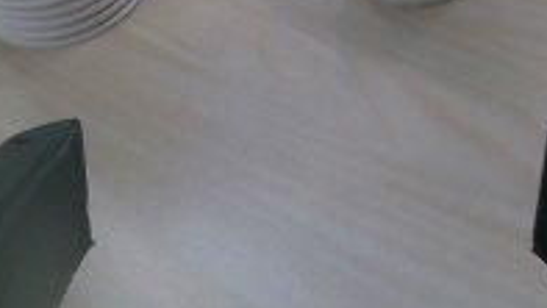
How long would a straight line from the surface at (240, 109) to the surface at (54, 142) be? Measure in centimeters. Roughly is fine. ~12 centimeters
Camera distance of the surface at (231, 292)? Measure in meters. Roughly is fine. Around 0.17 meters.
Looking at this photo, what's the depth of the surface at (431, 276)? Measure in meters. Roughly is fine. Around 0.17 meters.
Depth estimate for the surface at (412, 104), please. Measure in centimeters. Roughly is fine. Somewhere near 20 centimeters.
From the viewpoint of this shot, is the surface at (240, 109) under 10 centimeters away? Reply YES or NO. NO
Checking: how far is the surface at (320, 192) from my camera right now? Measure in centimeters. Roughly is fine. Its depth is about 19 centimeters.
